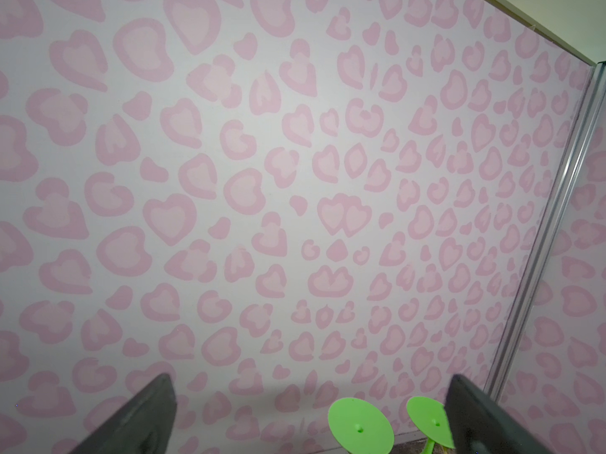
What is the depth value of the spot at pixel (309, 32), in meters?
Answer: 0.455 m
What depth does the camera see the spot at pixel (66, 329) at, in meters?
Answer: 0.414 m
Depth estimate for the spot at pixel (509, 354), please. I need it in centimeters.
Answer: 79.1 cm
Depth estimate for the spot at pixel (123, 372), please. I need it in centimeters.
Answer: 45.6 cm
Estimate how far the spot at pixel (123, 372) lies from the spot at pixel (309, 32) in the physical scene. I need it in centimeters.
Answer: 59.2 cm
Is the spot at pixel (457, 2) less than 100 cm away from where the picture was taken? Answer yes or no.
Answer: yes
